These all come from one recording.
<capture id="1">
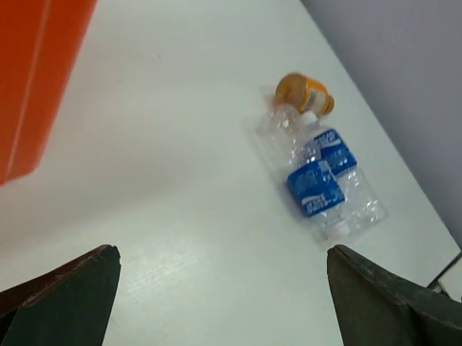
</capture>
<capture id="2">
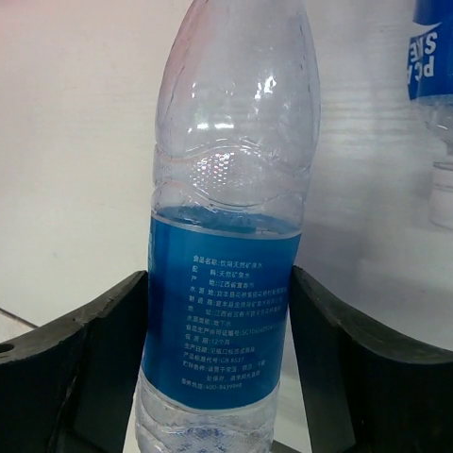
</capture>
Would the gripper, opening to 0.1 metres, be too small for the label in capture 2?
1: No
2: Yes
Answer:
1
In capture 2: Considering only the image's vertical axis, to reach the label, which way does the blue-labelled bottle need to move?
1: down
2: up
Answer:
1
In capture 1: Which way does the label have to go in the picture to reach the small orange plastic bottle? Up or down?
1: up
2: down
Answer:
1
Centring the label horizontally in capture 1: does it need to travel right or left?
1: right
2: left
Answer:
2
